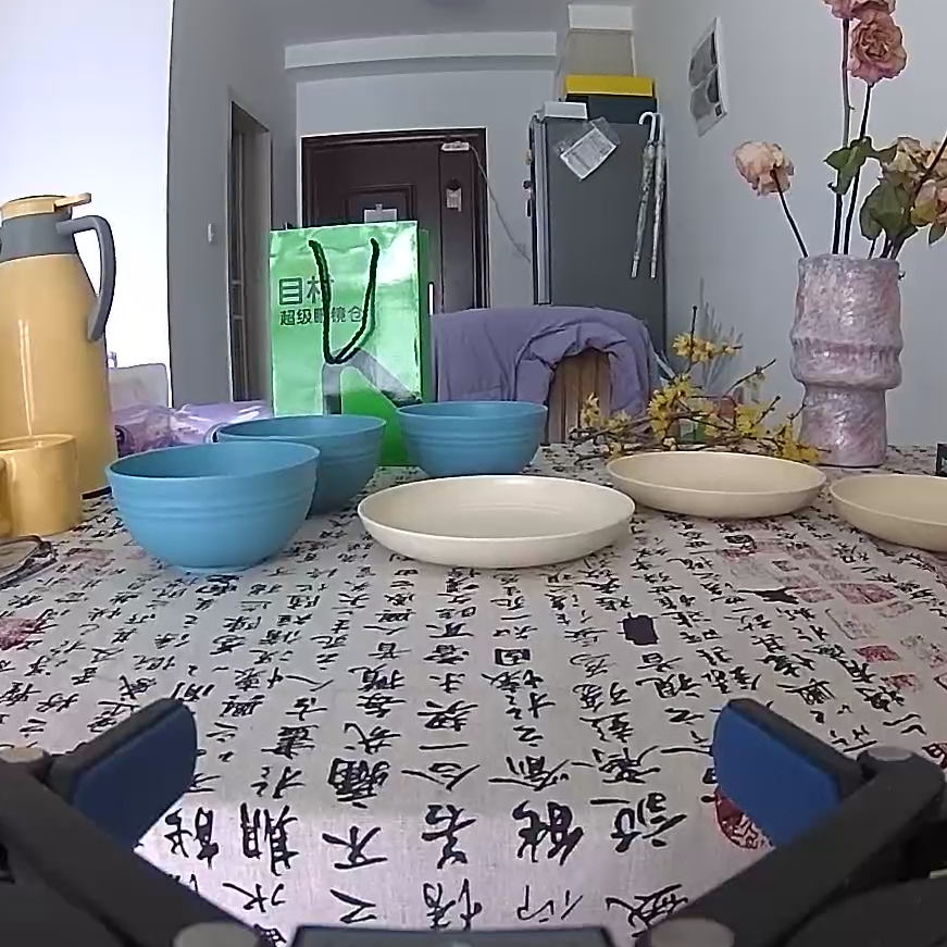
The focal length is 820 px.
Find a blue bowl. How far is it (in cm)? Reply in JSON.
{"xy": [222, 506], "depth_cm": 48.4}
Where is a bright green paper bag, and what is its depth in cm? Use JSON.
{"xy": [349, 300], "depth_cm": 87.3}
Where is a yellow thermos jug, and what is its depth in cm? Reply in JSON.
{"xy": [40, 334], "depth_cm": 71.7}
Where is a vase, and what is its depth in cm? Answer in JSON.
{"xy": [850, 300], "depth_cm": 81.2}
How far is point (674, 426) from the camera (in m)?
0.896
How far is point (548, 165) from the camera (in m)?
3.261
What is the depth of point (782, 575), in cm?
49.1
